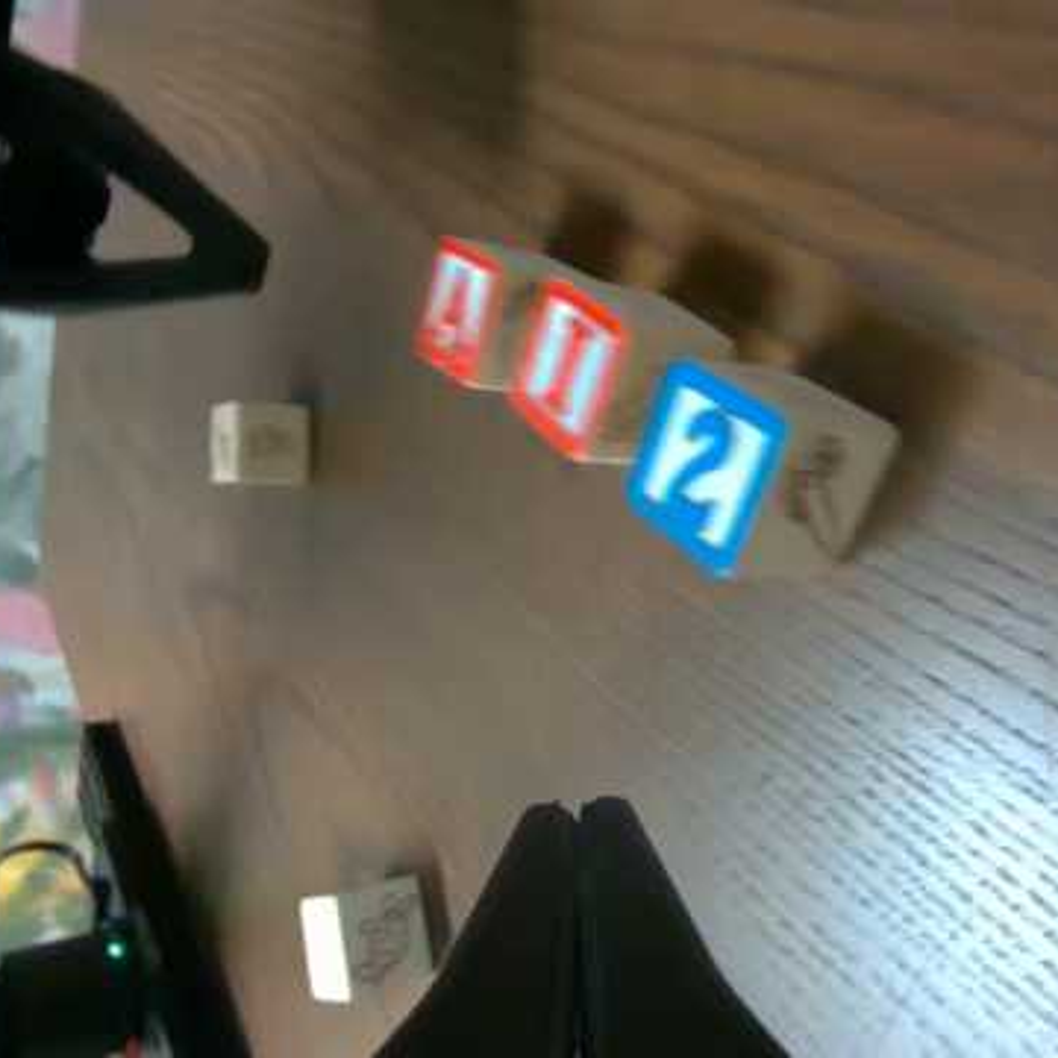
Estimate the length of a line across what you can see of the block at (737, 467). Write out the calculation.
Real span ~ 4.1 cm
Opposite edges: (648, 432), (861, 517)
Span in pixels = sqrt((861 - 648)**2 + (517 - 432)**2) = 229 px
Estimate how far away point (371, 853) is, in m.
0.335
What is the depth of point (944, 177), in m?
0.159
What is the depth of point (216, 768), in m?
0.477
